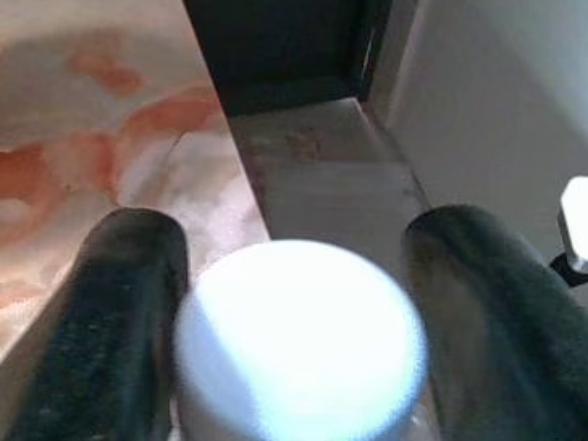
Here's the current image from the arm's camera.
Question: Which is at less depth: the point at (65, 167) or the white cap seen at (293, 333)?
Answer: The white cap seen at (293, 333), I think.

Question: depth of the point at (541, 54) relative to the point at (403, 310), how much more
Answer in centimetres.
Answer: Just about 77.3 cm.

Question: Is the point at (180, 13) less than 13 cm from the camera?
Answer: nope

